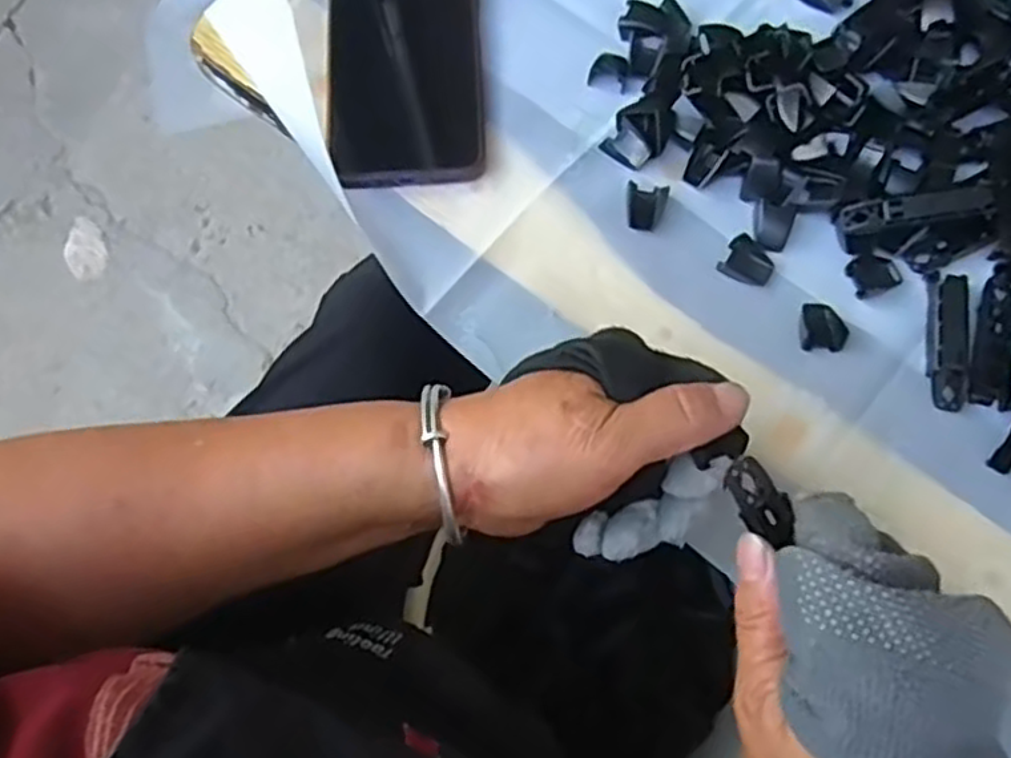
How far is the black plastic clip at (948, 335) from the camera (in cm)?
37.9
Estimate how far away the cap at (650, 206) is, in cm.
40.7
